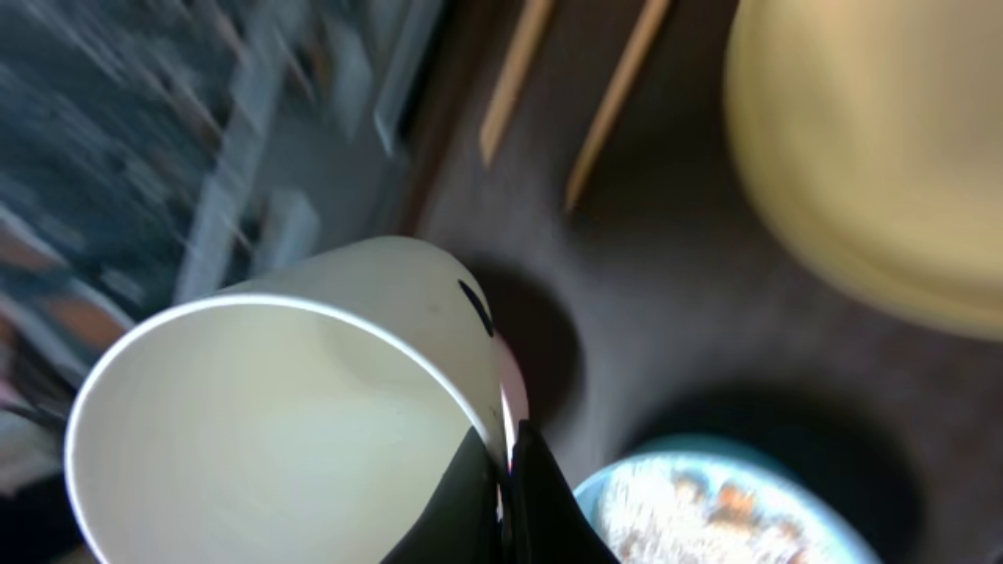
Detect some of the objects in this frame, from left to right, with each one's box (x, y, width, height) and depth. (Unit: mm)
- wooden chopstick: [480, 0, 75, 166]; 239 mm
- wooden chopstick: [564, 0, 107, 212]; 216 mm
- beige bowl: [726, 0, 277, 338]; 187 mm

